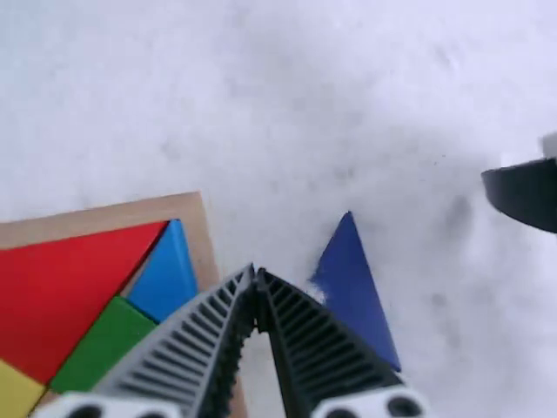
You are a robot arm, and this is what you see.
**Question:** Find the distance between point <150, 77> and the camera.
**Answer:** roughly 171 millimeters

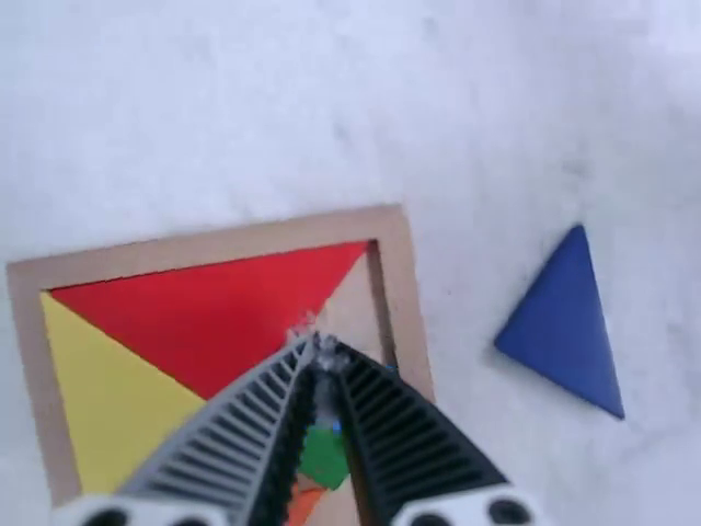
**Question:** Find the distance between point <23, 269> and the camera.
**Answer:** roughly 146 millimeters

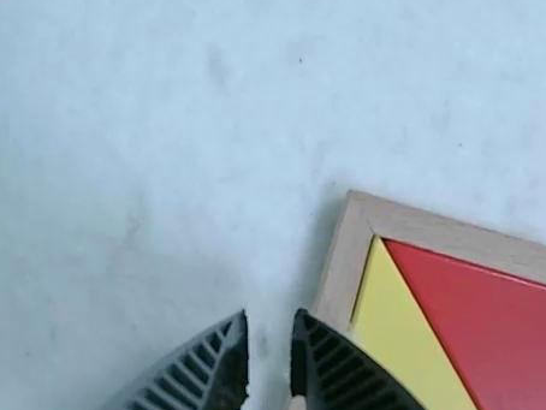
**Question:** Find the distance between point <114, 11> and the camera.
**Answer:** roughly 151 millimeters

